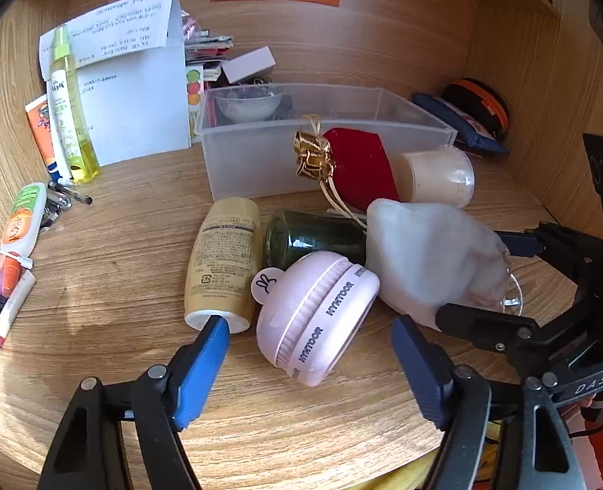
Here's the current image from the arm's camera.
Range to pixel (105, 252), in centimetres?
Pixel (105, 252) sits about 18 centimetres away.
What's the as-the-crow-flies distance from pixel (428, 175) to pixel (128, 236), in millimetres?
About 268 millimetres apart.
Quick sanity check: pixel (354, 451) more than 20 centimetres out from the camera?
No.
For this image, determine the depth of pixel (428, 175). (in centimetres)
Its depth is about 21 centimetres.
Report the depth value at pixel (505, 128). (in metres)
The depth is 0.34 metres.
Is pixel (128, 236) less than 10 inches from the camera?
Yes.
